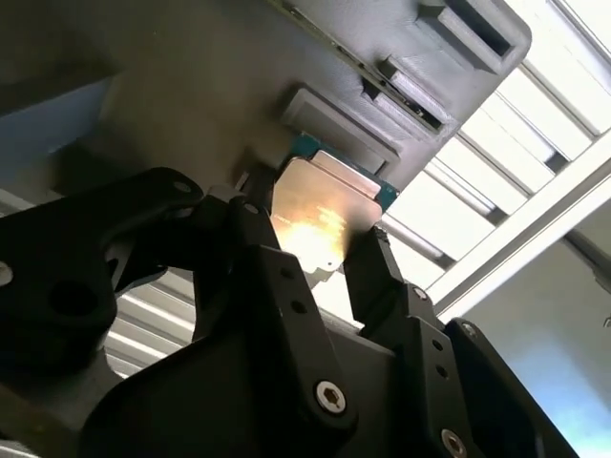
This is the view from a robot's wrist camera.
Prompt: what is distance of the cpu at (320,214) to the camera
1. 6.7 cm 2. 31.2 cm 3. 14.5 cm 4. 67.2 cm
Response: 3. 14.5 cm

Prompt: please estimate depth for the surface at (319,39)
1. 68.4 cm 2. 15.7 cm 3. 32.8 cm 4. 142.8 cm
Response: 2. 15.7 cm

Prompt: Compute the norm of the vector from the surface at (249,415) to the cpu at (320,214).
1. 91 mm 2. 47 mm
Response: 1. 91 mm

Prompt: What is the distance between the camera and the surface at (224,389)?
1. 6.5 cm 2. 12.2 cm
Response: 1. 6.5 cm

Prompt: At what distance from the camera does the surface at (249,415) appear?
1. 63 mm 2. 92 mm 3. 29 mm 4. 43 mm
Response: 1. 63 mm

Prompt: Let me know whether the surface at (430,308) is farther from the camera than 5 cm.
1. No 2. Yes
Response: 2. Yes

